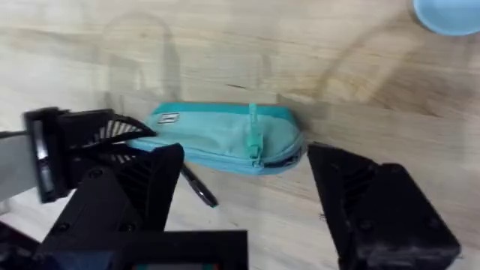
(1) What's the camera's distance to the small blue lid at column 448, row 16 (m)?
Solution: 0.259 m
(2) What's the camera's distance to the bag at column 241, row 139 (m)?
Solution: 0.305 m
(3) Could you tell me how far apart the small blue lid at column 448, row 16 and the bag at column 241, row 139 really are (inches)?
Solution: 9.2 in
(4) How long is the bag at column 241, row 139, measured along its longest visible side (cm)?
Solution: 18.5 cm
